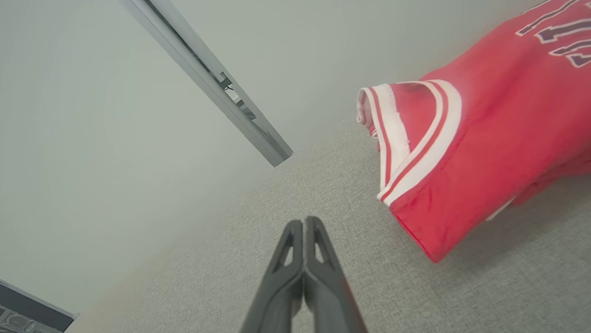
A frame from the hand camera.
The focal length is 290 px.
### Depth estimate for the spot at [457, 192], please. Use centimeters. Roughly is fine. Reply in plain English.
From the viewpoint of this photo, the spot at [457, 192] is 17 cm away.

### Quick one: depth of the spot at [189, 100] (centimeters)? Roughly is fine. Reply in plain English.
From the lens, the spot at [189, 100] is about 72 cm away.

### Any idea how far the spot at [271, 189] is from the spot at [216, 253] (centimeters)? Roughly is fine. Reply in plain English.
The actual distance between the spot at [271, 189] and the spot at [216, 253] is close to 12 cm.

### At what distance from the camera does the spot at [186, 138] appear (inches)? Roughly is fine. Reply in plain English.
The estimated depth of the spot at [186, 138] from the camera is 30 in.

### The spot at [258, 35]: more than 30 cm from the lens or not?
Yep.

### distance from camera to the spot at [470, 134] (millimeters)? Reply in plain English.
From where the picture was taken, the spot at [470, 134] is about 194 mm away.

